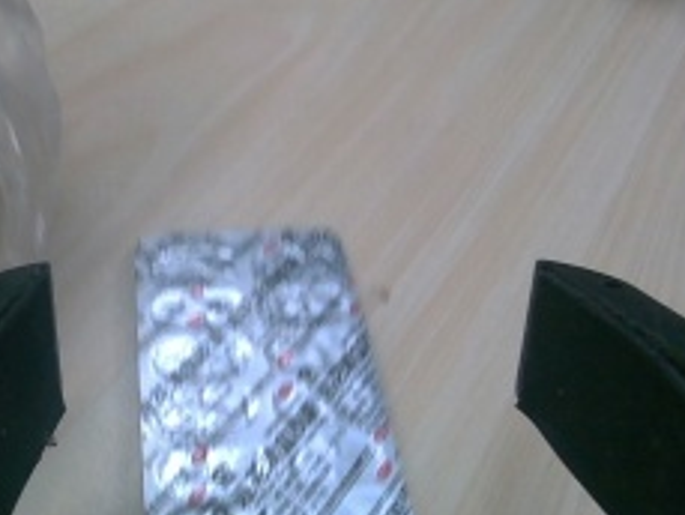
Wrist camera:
Tell me the distance from the viewpoint to the blister pack @ (270, 402). Use centimeters. Answer in JSON. Answer: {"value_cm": 15.5}
Tell me the distance from the viewpoint to the spot at pixel (393, 390). Use centimeters. Answer in JSON. Answer: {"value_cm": 17.2}
Tell me the distance from the viewpoint to the spot at pixel (507, 291). Use centimeters. Answer in JSON. Answer: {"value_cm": 20.0}
Tell me the distance from the viewpoint to the spot at pixel (542, 115). Use centimeters. Answer in JSON. Answer: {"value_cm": 25.1}
Tell me the distance from the viewpoint to the spot at pixel (563, 495). Use centimeters. Answer in JSON. Answer: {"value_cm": 16.7}
